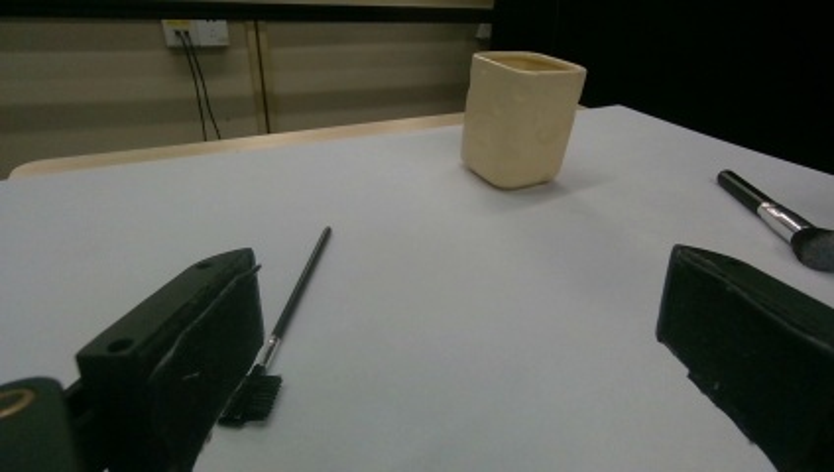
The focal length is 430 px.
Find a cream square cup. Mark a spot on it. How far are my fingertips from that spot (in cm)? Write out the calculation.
Where the fingertips would meet: pixel (453, 264), depth ≈ 11.4 cm
Cream square cup: pixel (526, 83), depth ≈ 34.2 cm
Forward = object depth - fingertip depth = 34.2 - 11.4 = 22.8 cm
Right of the fingertips ≈ 7.8 cm
Down from the fingertips ≈ -13.0 cm
Total distance = √(forward² + right² + down²) = √(22.8² + 7.8² + (-13.0)²) = 27.4 cm
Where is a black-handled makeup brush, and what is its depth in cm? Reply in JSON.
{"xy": [809, 238], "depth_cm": 32.7}
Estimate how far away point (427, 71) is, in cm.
174.6
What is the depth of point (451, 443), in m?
0.187
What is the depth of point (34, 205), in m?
0.323
